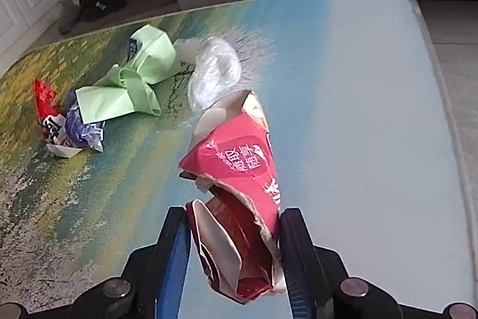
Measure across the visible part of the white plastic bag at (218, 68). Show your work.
Real size ≈ 3.8 cm
Opposite edges: (191, 75), (239, 63)
Apparent size = √((239 - 191)² + (75 - 63)²) = 49 px
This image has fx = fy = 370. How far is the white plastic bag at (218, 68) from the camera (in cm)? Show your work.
Depth = focal length · real size / apparent size = 370 · 3.8 / 49 = 28.7 cm
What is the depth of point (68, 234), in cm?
23.1
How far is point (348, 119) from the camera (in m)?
0.232
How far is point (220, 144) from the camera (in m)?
0.129
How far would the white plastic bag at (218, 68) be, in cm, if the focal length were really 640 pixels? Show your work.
Depth = focal length · real size / apparent size = 640 · 3.8 / 49 = 49.6 cm
